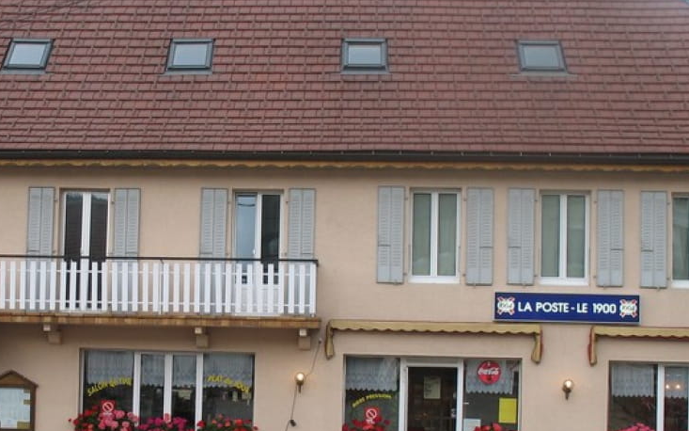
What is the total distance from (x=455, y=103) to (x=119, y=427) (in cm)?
729

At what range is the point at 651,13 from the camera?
72.0 feet

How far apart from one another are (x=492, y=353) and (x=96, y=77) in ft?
25.6

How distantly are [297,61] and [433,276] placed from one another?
4.41m

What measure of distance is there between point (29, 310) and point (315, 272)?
14.2 feet

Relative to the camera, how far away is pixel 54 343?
18.8 m

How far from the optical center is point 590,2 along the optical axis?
72.9 ft

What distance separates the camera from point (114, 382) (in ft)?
62.3

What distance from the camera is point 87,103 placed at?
65.0 ft

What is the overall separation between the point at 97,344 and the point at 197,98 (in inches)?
168

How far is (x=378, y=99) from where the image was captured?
2001cm

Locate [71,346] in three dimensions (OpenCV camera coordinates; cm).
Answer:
(-421, 202, 1886)

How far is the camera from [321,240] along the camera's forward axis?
19.0 metres

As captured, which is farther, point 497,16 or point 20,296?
point 497,16

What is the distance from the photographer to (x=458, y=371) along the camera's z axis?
19.1 m

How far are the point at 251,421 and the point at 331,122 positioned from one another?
4.76 metres

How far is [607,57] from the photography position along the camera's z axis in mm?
21044

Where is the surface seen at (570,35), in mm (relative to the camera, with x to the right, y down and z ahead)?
(3741, -2995, 21517)

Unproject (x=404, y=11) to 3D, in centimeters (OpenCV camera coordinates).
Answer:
(102, -351, 2193)
